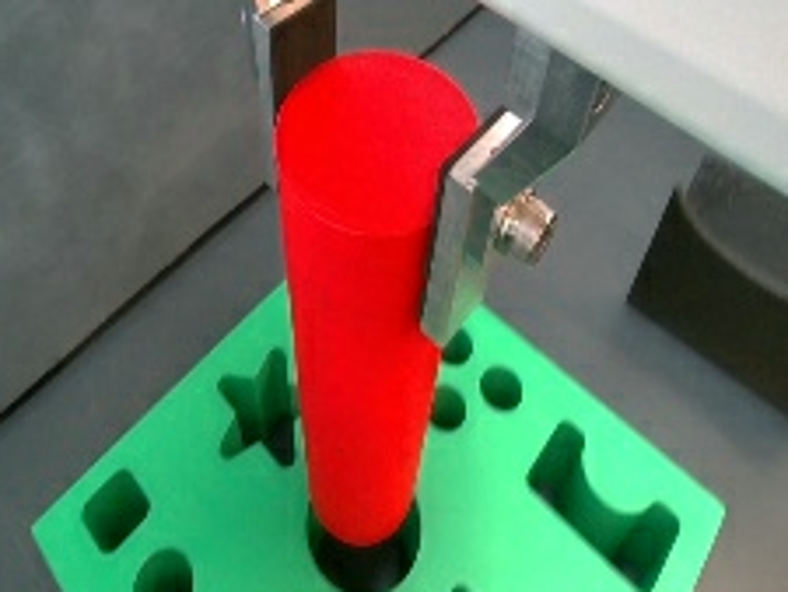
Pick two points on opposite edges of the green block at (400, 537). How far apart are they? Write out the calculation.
True size ≈ 30.9 cm
Opposite edges: (36, 537), (712, 537)
Size in pixels = 712 − 36 = 676 px
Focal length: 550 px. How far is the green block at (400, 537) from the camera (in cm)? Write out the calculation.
Distance = focal length × true size / size in pixels = 550 × 30.9 / 676 = 25.1 cm
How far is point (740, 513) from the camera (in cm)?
30.2
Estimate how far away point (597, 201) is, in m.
0.427
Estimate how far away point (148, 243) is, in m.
0.389
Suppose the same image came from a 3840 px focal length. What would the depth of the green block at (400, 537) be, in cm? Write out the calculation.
Distance = focal length × true size / size in pixels = 3840 × 30.9 / 676 = 175.5 cm
